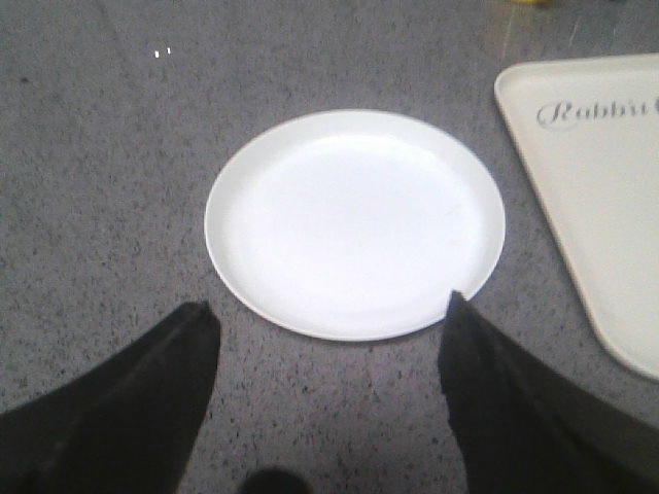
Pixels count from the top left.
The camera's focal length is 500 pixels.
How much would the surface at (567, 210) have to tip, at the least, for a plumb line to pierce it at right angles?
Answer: 2 deg.
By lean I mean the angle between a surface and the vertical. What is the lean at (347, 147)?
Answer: 71 deg.
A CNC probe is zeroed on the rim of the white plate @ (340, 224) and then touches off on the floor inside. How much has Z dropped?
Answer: 17 mm.
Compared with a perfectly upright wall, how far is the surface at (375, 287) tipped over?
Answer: 88 deg.
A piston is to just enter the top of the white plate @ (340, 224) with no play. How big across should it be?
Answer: 172 mm.
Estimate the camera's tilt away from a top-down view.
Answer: 36 deg.
